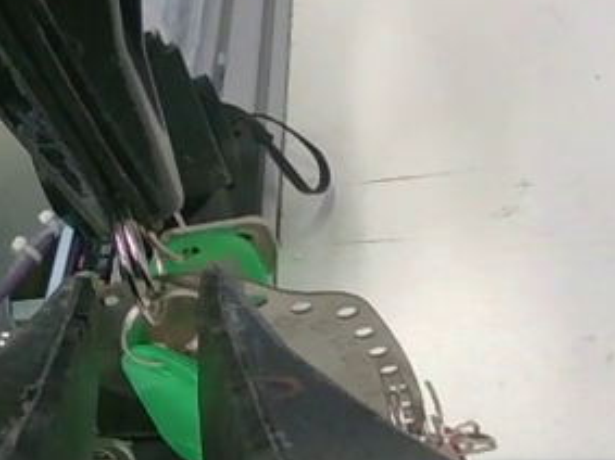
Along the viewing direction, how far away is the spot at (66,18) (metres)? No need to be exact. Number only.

0.11

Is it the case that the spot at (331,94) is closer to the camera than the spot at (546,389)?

No.

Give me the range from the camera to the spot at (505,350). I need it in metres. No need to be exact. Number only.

0.43

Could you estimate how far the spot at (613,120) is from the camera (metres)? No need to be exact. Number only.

0.51

